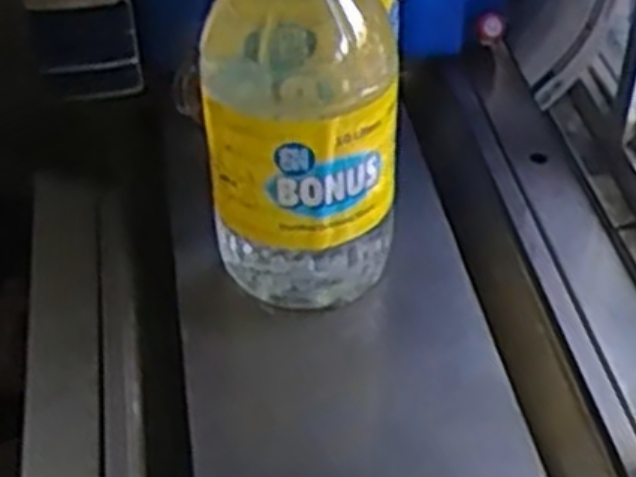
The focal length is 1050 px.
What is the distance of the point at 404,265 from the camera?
1250 mm

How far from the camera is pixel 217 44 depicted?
1.115 meters

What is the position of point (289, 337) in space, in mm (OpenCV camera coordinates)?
(-32, 113, 1195)

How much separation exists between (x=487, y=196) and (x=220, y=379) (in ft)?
1.549

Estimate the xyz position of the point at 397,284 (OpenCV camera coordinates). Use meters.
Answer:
(0.093, 0.055, 1.234)

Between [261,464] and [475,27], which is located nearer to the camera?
[261,464]

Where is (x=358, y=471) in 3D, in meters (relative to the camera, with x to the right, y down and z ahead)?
(0.041, 0.238, 1.063)

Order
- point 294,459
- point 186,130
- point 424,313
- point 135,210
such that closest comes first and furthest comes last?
point 294,459 < point 424,313 < point 135,210 < point 186,130

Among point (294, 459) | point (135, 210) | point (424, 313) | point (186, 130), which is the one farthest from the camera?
point (186, 130)

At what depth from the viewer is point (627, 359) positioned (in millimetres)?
1162

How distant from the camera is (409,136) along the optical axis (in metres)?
1.277

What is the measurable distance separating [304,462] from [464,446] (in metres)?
0.165

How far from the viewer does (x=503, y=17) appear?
1.650 m

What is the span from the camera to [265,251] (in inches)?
47.26

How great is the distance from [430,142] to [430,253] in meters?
0.330

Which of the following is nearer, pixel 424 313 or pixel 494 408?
pixel 494 408

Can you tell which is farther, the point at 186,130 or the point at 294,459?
the point at 186,130

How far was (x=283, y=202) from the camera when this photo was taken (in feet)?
3.572

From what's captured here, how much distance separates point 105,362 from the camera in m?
1.199

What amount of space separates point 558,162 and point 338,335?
1.556ft

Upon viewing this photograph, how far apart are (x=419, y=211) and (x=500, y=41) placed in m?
0.495

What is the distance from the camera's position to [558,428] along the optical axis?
3.684 ft

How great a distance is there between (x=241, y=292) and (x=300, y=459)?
0.798 ft
